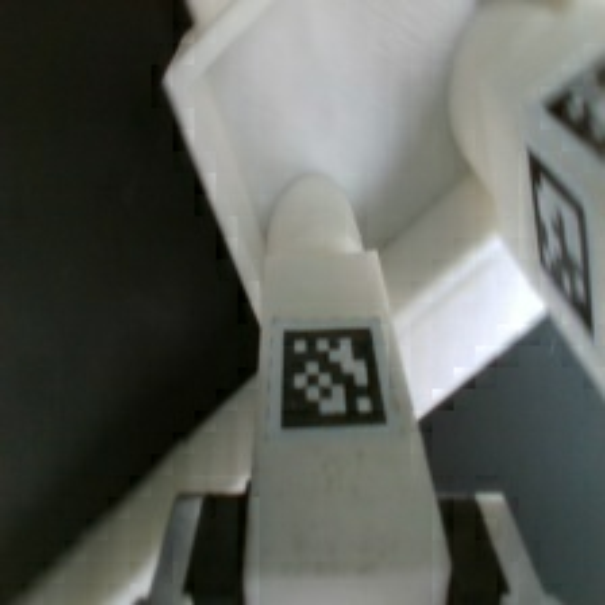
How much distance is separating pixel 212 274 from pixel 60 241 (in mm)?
49

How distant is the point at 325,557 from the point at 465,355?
0.087m

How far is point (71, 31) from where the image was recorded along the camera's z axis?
125 millimetres

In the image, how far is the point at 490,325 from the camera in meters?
0.132

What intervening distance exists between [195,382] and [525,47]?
4.85 inches

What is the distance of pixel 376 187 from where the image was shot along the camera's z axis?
0.146 metres

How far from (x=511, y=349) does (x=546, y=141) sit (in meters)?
0.095

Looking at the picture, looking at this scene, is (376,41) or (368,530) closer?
(368,530)

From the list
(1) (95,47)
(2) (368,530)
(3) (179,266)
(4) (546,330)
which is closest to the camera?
(2) (368,530)

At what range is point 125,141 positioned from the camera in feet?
0.443

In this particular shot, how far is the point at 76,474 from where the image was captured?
167 millimetres

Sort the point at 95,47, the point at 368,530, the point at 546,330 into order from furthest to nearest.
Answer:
the point at 546,330, the point at 95,47, the point at 368,530

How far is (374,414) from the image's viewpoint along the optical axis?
0.245 feet

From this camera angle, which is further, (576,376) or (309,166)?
(576,376)

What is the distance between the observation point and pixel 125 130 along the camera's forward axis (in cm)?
13.4

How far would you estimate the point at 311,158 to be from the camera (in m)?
0.141

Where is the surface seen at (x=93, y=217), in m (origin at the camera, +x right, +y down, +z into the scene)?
(-0.070, -0.015, 0.140)

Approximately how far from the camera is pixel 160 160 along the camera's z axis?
0.138m

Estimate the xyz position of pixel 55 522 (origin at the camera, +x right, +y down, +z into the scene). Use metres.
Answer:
(-0.101, 0.051, 0.172)

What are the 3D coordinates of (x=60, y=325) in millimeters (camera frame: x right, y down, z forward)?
(-86, 6, 150)

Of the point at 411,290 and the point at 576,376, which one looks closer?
the point at 411,290

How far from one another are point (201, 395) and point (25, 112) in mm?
77

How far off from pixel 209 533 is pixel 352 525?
27mm
